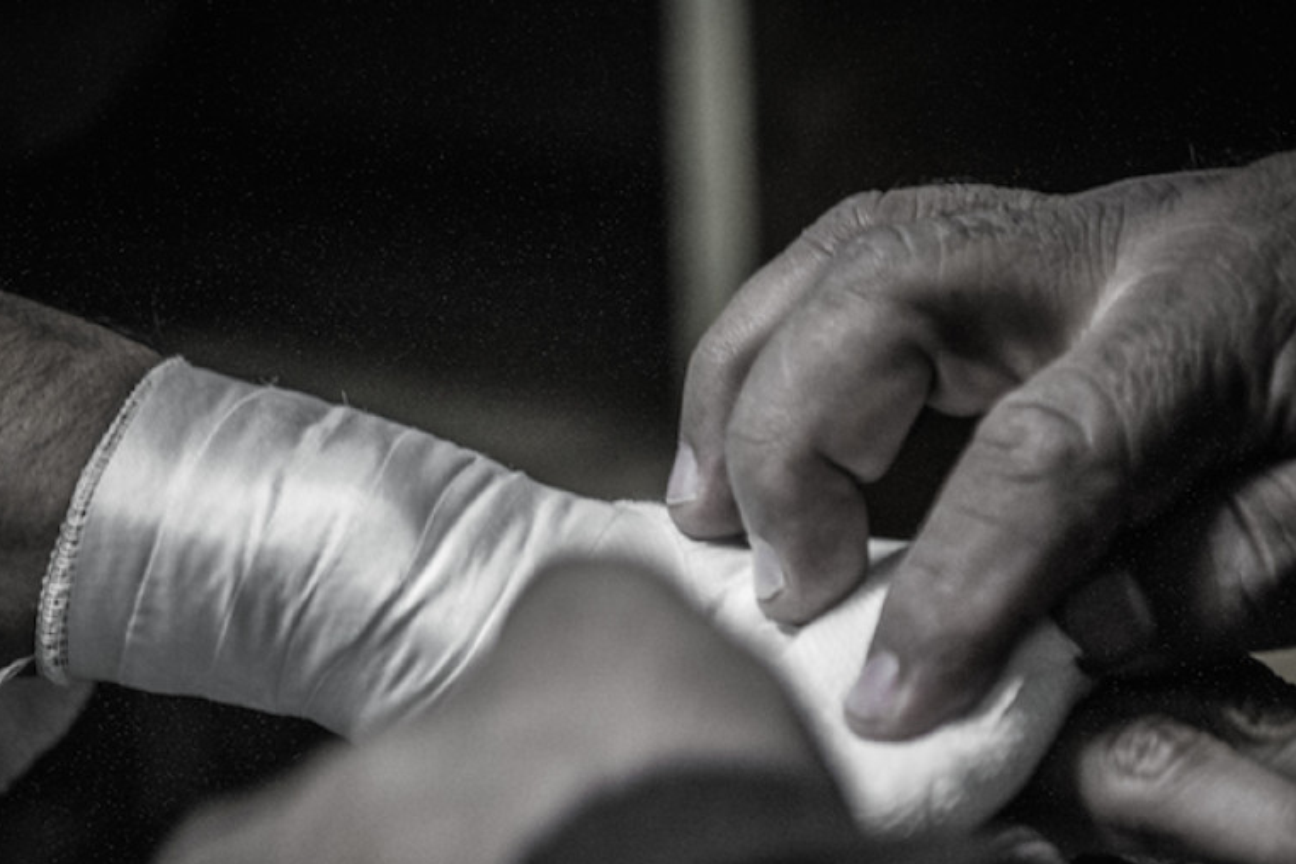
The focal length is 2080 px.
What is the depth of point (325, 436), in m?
0.392
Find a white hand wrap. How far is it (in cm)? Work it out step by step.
Position in the image: (429, 591)
Edge pixels: (80, 505), (1058, 727)
Size in the image = √((1058 - 80)² + (727 - 505)²) = 1003 px
True size ≈ 18.5 cm
Depth = focal length · true size / size in the image = 2080 · 18.5 / 1003 = 38.4 cm
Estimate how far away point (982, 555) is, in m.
0.349
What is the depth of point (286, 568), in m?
0.380
